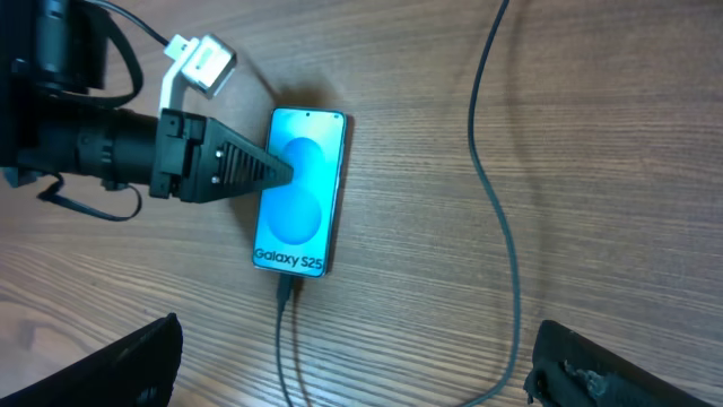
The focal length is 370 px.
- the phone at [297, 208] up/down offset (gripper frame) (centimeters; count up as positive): -7
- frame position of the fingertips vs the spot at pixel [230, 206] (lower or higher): lower
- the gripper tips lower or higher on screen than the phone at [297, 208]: lower
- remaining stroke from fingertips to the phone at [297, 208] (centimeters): 21
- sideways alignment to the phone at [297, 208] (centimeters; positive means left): +5
